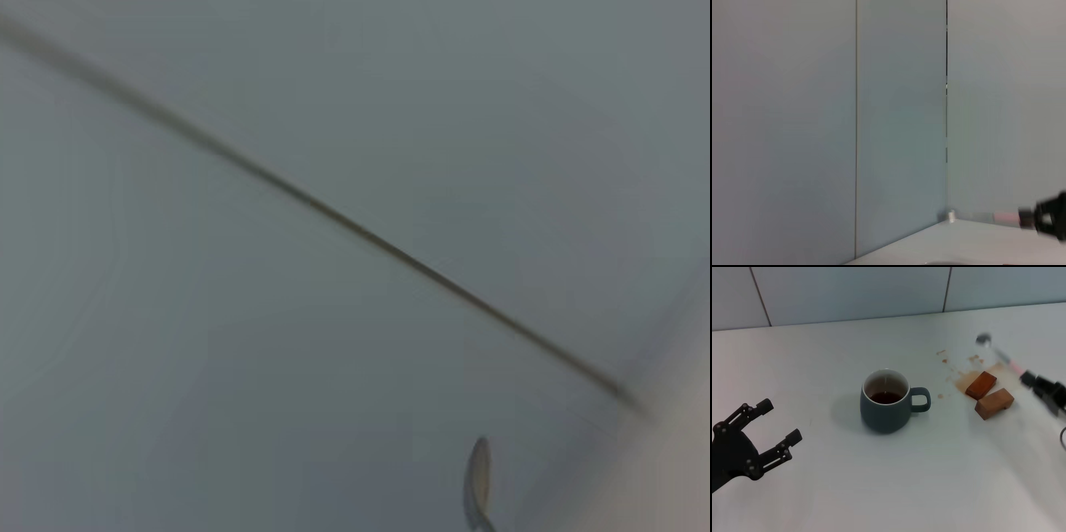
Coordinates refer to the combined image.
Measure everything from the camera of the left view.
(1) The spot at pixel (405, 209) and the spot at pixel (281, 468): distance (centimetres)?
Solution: Roughly 16.0 cm.
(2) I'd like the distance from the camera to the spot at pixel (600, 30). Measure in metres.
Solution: Depth: 0.472 m.
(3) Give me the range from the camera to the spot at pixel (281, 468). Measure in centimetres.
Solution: The spot at pixel (281, 468) sits about 53.6 cm away.
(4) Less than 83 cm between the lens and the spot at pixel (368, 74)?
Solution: Yes
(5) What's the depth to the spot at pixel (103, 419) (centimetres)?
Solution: Close to 54.3 cm.
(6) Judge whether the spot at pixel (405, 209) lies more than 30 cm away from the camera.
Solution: Yes
